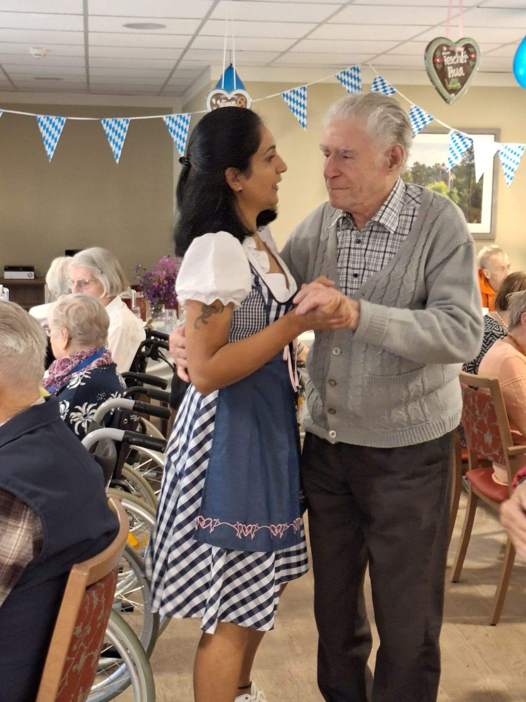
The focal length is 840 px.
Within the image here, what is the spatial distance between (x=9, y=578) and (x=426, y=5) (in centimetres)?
481

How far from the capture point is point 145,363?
444cm

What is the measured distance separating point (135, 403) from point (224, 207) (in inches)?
38.3

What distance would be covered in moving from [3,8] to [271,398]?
4.60 m

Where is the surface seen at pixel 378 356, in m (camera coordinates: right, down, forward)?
(0.25, 0.01, 1.78)

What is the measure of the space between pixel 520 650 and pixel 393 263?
5.53ft

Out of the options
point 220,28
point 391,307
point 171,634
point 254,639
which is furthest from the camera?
point 220,28

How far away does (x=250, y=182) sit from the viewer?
68.9 inches

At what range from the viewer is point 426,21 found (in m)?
5.65

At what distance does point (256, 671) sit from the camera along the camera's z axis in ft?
8.74

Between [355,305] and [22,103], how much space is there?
30.3 ft

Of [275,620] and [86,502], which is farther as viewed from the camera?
[275,620]

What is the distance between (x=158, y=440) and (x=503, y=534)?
236 cm

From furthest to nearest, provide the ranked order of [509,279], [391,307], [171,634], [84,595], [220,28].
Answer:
[220,28] > [509,279] > [171,634] > [391,307] > [84,595]

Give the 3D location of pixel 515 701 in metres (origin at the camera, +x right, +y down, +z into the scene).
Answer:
(0.75, 1.04, 2.49)

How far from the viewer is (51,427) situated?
4.94 ft

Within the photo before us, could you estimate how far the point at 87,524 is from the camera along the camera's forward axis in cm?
145

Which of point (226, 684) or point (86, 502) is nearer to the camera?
point (86, 502)

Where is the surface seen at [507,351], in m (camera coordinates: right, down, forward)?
(0.94, 0.00, 3.21)

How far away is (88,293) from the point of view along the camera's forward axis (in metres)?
4.11

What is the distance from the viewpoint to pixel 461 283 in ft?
5.62

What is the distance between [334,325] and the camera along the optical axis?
1621mm

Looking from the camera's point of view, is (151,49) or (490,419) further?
(151,49)
